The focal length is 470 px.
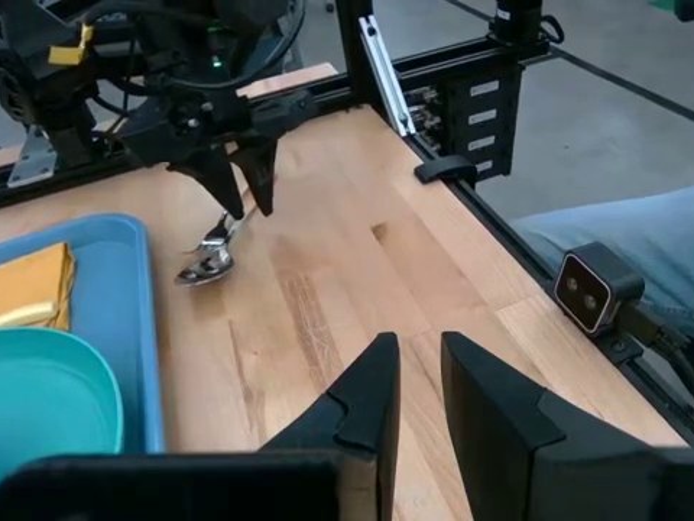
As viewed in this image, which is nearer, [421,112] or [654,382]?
[654,382]

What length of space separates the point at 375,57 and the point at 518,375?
53.6cm

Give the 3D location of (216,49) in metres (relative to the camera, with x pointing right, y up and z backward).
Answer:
(-0.098, 0.158, -0.357)

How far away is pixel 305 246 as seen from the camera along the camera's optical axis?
0.420 meters

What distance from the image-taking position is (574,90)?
219.7 centimetres

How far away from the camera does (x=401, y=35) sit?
9.620ft

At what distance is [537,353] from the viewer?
11.88 inches

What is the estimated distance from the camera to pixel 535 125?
2015mm

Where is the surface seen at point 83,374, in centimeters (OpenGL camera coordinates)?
(-19.0, -8.2, -34.4)

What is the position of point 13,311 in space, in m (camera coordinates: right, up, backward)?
(-0.281, -0.043, -0.406)

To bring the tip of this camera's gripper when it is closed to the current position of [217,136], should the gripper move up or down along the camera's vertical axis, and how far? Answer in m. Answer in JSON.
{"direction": "up", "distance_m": 0.117}

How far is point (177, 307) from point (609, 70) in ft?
8.520

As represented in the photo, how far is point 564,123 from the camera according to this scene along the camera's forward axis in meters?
1.990

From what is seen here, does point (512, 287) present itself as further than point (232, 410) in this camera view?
Yes

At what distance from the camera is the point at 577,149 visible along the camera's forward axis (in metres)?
1.836

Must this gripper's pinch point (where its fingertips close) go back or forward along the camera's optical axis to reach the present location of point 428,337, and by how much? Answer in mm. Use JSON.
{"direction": "forward", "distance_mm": 217}

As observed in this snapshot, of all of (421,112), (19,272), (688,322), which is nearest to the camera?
(19,272)

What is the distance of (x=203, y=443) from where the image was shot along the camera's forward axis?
29.6 centimetres

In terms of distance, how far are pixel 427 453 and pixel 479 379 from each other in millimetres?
211

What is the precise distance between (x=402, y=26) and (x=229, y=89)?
3071mm

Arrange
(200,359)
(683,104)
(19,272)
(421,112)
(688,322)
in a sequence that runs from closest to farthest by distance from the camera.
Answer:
1. (200,359)
2. (19,272)
3. (688,322)
4. (421,112)
5. (683,104)

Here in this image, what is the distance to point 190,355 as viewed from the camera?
352 mm

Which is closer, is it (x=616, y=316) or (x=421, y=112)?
(x=616, y=316)

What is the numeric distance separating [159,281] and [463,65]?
0.468 metres

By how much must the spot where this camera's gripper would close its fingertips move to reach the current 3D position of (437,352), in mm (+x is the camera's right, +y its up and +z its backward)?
(46, -43, -208)

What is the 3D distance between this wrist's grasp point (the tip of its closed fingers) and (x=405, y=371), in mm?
210

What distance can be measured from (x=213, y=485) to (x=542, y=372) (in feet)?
0.962
